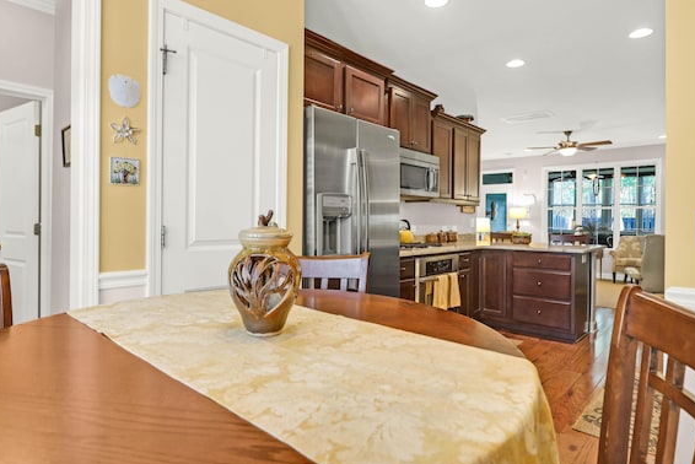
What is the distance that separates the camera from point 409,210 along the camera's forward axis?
482 centimetres

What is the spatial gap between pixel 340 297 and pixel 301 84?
1.73 m

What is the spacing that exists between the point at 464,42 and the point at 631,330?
3.39 m

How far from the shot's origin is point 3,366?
791mm

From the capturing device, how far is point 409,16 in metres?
3.16

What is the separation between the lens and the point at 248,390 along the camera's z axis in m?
0.69

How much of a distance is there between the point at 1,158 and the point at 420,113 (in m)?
3.66

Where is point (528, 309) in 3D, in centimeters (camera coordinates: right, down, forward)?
(183, 79, 428)

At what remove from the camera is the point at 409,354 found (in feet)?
2.84

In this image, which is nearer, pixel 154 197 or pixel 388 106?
pixel 154 197

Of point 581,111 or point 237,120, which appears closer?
point 237,120

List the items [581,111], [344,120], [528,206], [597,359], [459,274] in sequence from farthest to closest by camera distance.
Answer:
[528,206], [581,111], [459,274], [597,359], [344,120]

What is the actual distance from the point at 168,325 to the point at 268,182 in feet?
5.04

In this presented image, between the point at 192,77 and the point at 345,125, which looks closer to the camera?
the point at 192,77

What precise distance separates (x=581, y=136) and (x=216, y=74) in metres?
7.38

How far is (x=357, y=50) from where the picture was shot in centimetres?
381

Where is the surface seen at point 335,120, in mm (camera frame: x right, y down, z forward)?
(-78, -749, 2814)

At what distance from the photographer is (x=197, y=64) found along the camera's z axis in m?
2.18

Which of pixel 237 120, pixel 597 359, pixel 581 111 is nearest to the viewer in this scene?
pixel 237 120

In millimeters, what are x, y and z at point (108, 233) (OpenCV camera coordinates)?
(-1068, 7, 1879)

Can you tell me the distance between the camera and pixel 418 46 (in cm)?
369

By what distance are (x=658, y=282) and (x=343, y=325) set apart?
21.9ft

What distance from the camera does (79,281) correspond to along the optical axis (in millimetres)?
1842
